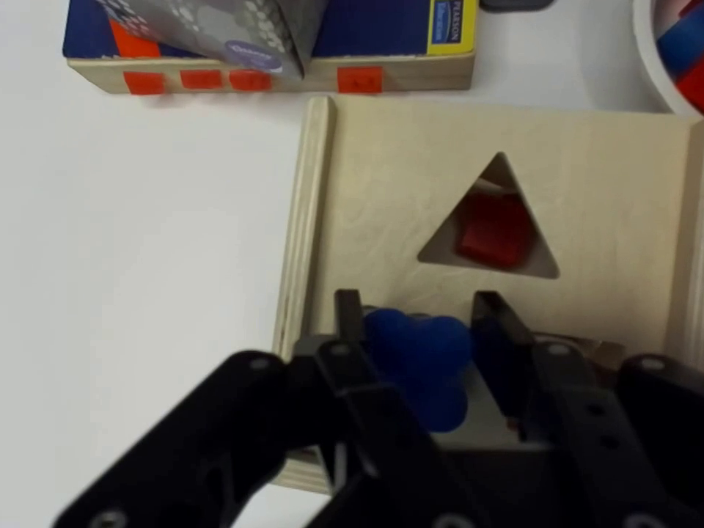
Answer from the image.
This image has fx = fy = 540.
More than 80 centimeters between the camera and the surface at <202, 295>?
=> no
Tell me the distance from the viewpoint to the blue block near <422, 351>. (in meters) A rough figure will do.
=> 0.16
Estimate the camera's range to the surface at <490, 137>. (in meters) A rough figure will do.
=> 0.20
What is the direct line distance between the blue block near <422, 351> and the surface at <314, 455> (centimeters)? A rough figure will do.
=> 7
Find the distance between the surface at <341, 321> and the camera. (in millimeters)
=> 144
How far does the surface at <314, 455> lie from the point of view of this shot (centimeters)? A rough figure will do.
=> 20
